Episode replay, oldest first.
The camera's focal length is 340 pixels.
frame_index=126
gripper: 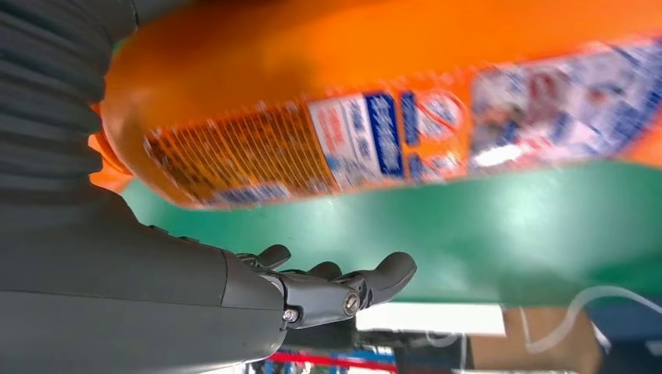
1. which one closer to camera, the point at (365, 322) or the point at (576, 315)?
The point at (576, 315).
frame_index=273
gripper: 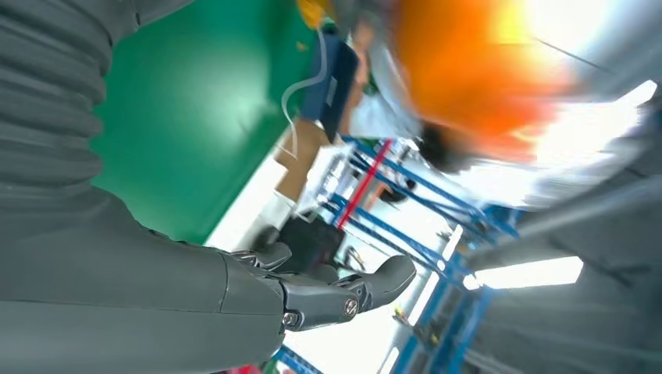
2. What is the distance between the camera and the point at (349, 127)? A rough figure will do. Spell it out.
One hundred fifteen centimetres.
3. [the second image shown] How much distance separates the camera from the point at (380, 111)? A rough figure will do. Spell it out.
One hundred eight centimetres.
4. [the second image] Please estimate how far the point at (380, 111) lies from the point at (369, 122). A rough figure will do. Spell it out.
Five centimetres.
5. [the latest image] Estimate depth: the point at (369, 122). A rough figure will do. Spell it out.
One hundred eleven centimetres.
